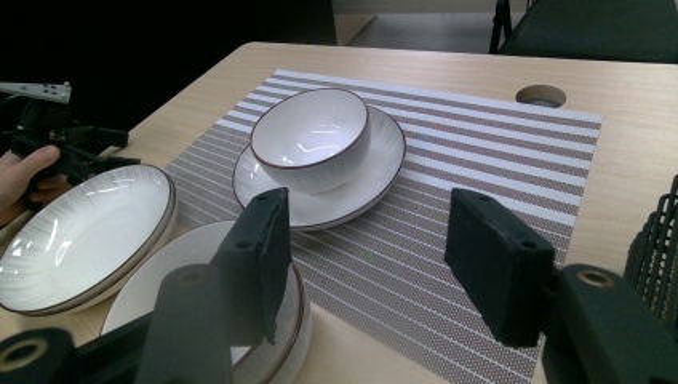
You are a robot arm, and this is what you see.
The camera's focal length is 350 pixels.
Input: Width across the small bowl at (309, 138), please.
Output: 11.0 cm.
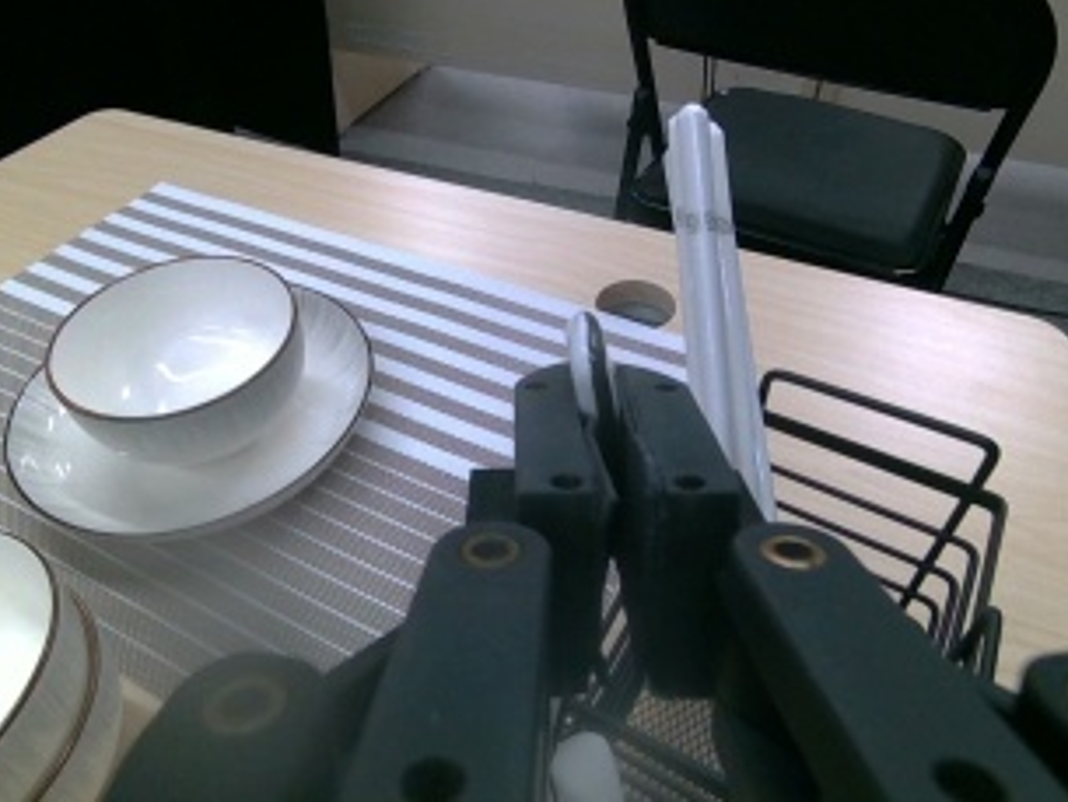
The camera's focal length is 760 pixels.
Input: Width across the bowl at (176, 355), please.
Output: 11.1 cm.
